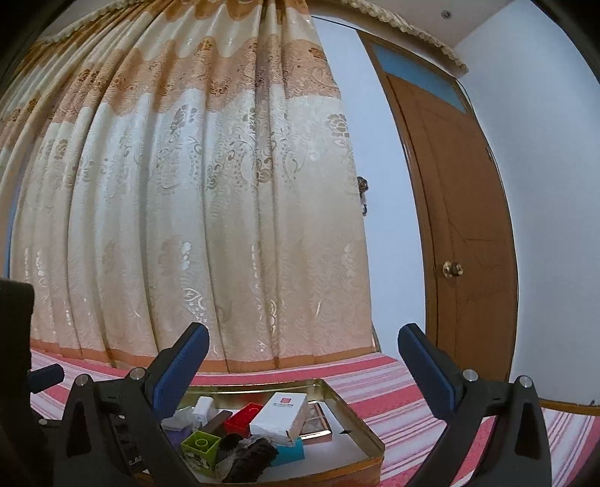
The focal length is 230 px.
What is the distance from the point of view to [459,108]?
1021 mm

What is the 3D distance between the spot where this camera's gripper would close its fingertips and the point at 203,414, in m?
0.23

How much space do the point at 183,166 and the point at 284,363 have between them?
50.1cm

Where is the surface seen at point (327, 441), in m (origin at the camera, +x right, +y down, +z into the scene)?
(0.029, 0.216, 0.207)

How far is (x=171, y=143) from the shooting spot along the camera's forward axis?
0.44 meters

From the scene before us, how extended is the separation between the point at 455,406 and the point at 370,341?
538 millimetres

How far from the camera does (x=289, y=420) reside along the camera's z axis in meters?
0.19

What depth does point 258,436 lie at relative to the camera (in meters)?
0.17

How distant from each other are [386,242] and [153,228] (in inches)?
24.91

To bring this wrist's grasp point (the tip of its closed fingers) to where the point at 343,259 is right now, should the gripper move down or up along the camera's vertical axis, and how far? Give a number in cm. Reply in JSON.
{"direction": "up", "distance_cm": 3.3}

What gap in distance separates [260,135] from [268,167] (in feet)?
0.31

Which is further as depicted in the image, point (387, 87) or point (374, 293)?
point (387, 87)

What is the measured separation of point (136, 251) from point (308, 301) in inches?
15.88

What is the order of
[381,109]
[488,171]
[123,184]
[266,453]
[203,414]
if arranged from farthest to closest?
[488,171]
[381,109]
[123,184]
[203,414]
[266,453]

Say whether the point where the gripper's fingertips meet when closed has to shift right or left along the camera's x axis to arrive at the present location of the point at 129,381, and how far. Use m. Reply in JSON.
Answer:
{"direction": "left", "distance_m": 0.062}

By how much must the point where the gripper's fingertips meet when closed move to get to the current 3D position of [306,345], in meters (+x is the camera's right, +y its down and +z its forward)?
(0.009, 0.162, 0.370)

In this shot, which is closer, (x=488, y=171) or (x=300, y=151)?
(x=300, y=151)

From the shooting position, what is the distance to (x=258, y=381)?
41.3 centimetres

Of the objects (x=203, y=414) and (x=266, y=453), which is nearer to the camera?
(x=266, y=453)

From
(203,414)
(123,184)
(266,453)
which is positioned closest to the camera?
(266,453)

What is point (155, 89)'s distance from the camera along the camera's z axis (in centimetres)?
42.2

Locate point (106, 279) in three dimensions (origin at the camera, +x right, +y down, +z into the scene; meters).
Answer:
(-0.470, 0.051, 0.401)

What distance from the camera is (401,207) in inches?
27.54

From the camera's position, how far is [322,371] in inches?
18.00

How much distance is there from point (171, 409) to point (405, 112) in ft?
3.67

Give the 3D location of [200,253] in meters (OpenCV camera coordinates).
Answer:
(-0.211, -0.010, 0.446)

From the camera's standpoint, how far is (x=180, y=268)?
1.431ft
